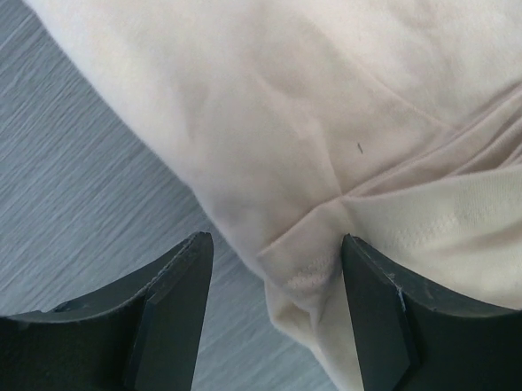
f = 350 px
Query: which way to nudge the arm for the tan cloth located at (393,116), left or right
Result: Right.
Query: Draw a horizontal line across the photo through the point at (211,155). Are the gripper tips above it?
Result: No.
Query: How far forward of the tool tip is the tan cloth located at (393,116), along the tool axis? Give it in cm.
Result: 4.4 cm.
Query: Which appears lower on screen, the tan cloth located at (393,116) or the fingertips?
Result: The fingertips.
